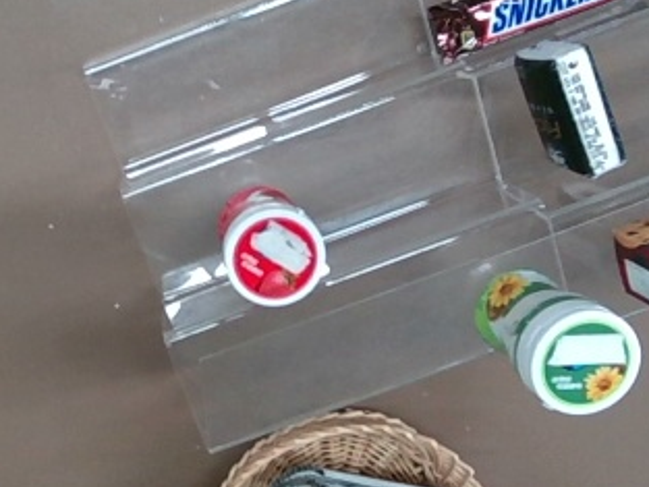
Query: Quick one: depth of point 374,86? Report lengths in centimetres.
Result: roughly 56.4 centimeters
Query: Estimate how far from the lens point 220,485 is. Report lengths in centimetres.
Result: roughly 61.8 centimeters
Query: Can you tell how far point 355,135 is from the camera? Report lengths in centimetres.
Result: roughly 57.3 centimeters
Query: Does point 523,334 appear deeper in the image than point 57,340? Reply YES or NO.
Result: NO
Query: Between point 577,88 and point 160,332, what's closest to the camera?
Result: point 577,88
